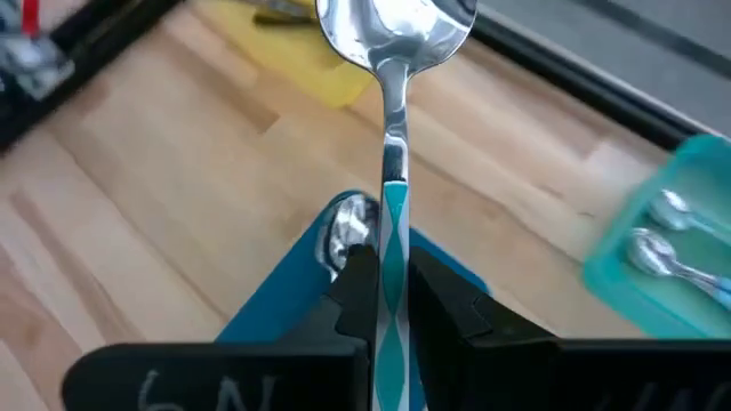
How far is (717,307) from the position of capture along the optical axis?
269mm

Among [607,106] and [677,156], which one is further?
[607,106]

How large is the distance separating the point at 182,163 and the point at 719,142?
1.402 feet

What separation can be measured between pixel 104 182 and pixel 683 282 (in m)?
0.506

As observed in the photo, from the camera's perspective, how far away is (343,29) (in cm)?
11.8

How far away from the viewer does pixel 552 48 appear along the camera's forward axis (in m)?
0.342

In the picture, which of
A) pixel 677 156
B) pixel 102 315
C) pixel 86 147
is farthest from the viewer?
pixel 86 147

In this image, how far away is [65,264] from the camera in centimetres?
33.4

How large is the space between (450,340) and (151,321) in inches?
12.58

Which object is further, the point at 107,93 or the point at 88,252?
the point at 107,93

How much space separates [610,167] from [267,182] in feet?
0.982

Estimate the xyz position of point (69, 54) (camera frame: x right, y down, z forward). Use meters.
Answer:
(-0.314, -0.160, 0.393)

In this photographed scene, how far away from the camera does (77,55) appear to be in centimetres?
39.3

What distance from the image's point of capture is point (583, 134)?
1.069 ft

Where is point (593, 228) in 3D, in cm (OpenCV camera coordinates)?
(18.6, 2.0, 29.9)

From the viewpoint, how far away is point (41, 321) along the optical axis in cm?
31.9

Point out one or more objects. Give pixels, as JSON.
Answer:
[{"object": "blue-handled spoon", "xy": [393, 136]}]

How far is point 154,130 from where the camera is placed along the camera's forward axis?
37.3cm
